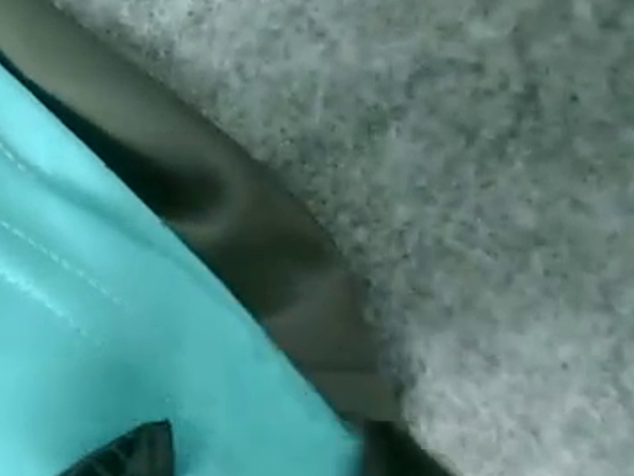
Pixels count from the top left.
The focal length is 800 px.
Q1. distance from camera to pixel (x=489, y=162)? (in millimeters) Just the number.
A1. 147

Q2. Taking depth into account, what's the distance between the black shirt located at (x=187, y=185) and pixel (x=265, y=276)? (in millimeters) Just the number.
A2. 21

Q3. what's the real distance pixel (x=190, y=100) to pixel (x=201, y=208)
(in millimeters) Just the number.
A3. 23

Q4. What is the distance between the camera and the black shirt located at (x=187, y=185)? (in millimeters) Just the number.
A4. 141

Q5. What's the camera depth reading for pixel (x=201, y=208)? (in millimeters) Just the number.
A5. 141

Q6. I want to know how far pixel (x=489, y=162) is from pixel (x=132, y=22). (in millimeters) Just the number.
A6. 69

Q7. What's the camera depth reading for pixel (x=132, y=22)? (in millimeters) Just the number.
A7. 149

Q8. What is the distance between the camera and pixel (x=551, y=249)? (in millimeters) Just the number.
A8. 148

